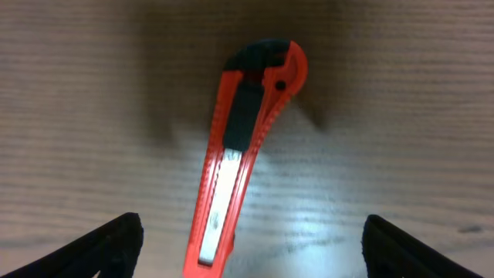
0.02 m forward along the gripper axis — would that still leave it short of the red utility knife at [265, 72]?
Yes.

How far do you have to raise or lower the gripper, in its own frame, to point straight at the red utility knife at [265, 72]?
Up 0.050 m.

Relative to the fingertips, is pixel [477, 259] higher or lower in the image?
Lower.

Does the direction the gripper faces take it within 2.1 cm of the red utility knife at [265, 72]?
No.

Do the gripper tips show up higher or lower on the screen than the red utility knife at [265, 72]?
Lower.

